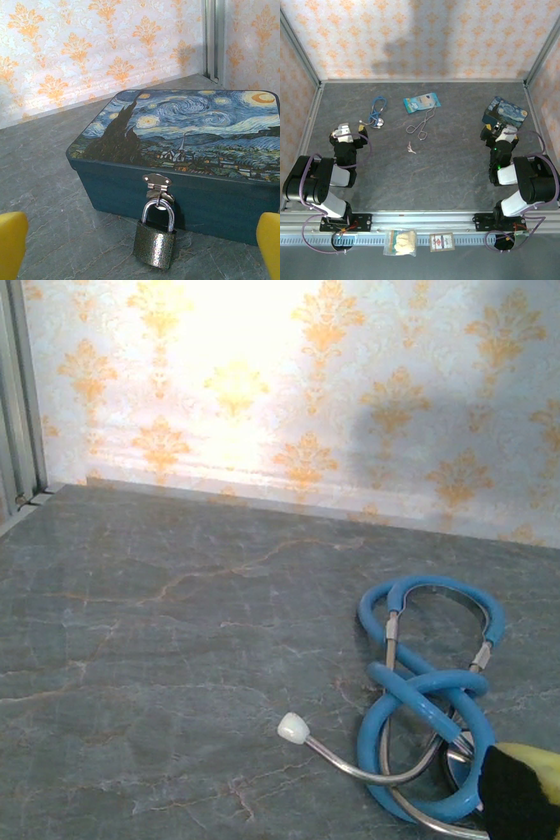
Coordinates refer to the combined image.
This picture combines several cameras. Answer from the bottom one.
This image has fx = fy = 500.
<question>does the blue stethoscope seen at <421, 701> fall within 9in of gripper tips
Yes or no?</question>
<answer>yes</answer>
